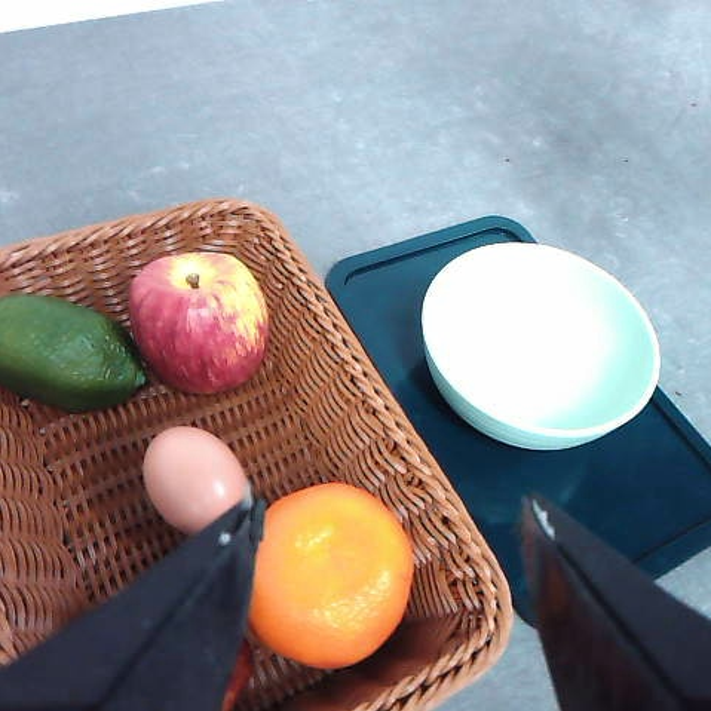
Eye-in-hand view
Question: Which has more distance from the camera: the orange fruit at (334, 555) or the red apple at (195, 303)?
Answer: the red apple

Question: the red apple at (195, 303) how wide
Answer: ~6.7 cm

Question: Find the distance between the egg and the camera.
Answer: ~31.6 cm

